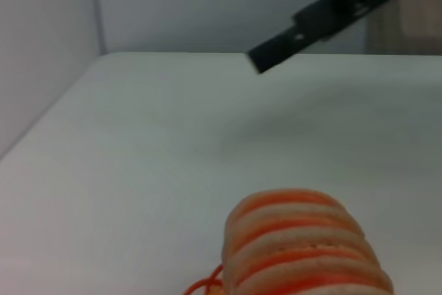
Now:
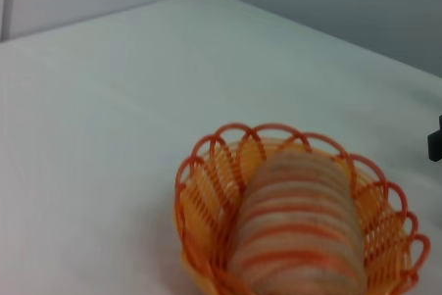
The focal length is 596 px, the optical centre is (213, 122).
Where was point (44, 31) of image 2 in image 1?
out of view
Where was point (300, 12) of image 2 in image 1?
[202, 40]
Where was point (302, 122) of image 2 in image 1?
[253, 190]
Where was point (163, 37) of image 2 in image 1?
[80, 147]
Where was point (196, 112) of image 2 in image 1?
[147, 237]
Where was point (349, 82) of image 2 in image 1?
[279, 108]
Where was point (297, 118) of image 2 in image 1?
[247, 187]
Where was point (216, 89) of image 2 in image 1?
[156, 192]
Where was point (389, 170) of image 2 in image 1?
[356, 210]
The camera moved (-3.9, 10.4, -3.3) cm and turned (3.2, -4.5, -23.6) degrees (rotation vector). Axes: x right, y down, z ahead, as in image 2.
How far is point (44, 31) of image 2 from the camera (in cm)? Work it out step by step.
In image 1: out of view, so can't triangulate
Depth by eye ≈ 56.7 cm
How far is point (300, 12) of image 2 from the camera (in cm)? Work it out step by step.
In image 1: (202, 40)
Lens distortion: small
Without the rotation = (202, 40) rotated by (-3.2, 4.5, 23.6) degrees = (274, 84)
Parallax in y = 84 - 12 = 72 px
Pixels from centre = 84 - 122 = -38 px
Depth = (focal length · move down - pixels from centre · move ahead) / parallax = (596 · 10.4 - (-38) · (-3.3)) / 72 = (6198.4 - 125.4) / 72 = 6073 / 72 = 84.3 cm
